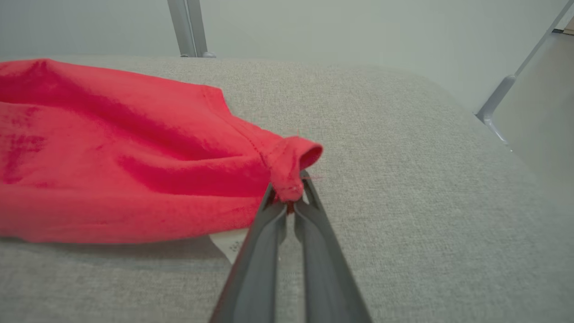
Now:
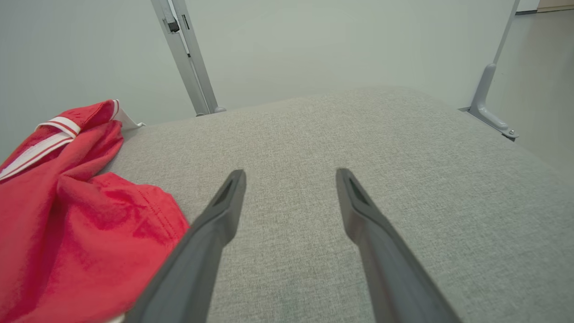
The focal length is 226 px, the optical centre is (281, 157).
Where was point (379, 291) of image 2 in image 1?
on the gripper
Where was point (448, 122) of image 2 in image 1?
[471, 134]
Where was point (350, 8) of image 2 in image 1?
out of view
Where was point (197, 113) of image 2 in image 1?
[181, 54]
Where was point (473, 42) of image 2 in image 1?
[502, 46]
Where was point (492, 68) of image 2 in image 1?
[511, 81]
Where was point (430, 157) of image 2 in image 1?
[447, 177]
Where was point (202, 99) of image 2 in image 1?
[190, 39]
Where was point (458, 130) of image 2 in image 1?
[481, 147]
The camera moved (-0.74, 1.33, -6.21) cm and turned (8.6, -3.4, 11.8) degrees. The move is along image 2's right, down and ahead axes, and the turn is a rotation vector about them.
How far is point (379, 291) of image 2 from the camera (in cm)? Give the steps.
Same point in image 1: it moves with the camera, so can't triangulate
Estimated depth ≈ 6.1 cm
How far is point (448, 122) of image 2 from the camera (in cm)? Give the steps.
Same point in image 1: (471, 134)
Lens distortion: small
With the camera's turn undone = (471, 134) rotated by (-8.6, 3.4, -11.8) degrees = (486, 126)
Shift in x = 486 - 448 = 38 px
Pixels from centre = 486 - 281 = 205 px
Depth = (focal length · move right - pixels from centre · move ahead) / shift = (226 · (-0.74) - 205 · (-6.21)) / 38 = (-167.24 - (-1273.05)) / 38 = 1105.81 / 38 = 29.1 cm
